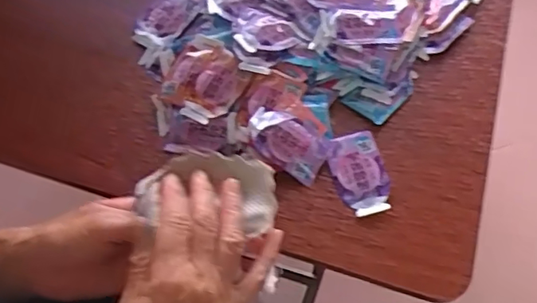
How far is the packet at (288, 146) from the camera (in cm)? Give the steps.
Endpoints: (250, 118), (323, 163)
Real size ~ 7.8 cm
Apparent size = sqrt((323 - 250)**2 + (163 - 118)**2) = 86 px
Focal length ~ 540 px
Distance from the camera = focal length * real size / apparent size = 540 * 7.8 / 86 = 49.0 cm
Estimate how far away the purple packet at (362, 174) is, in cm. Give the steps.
Endpoints: (346, 135), (375, 214)
Real size ~ 7.6 cm
Apparent size = sqrt((375 - 346)**2 + (214 - 135)**2) = 84 px
Distance from the camera = focal length * real size / apparent size = 540 * 7.6 / 84 = 48.9 cm
